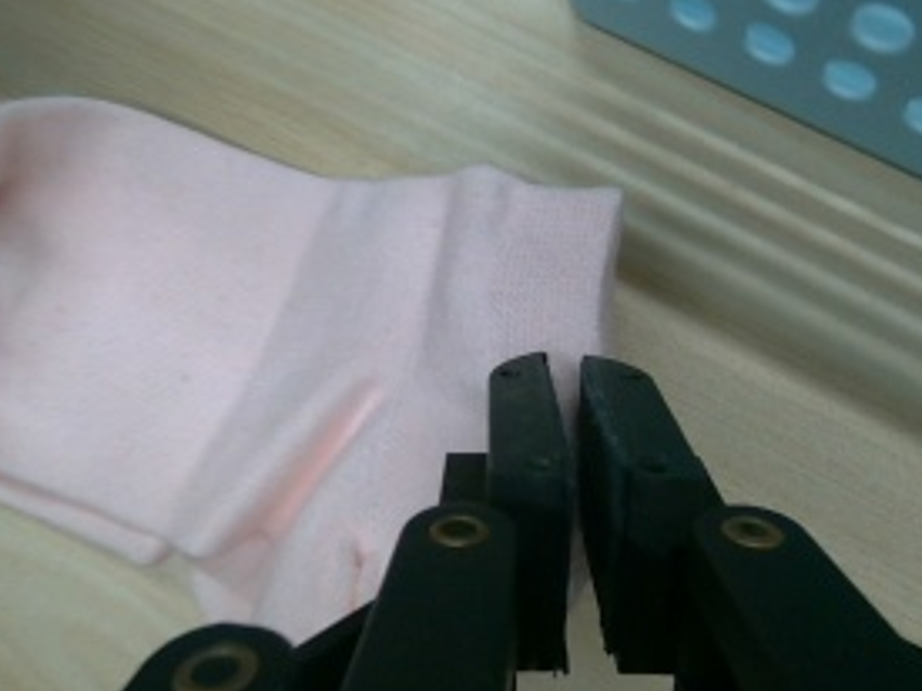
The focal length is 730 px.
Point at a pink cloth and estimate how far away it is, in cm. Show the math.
Location: (179, 343)
Edges: (156, 557), (225, 147)
Size in the image = sqrt((225 - 156)^2 + (557 - 147)^2) = 416 px
Real size: about 8.9 cm
Distance = focal length * real size / size in the image = 730 * 8.9 / 416 = 15.6 cm
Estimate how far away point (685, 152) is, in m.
0.150
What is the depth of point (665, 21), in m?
0.137
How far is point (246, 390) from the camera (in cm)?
14.7
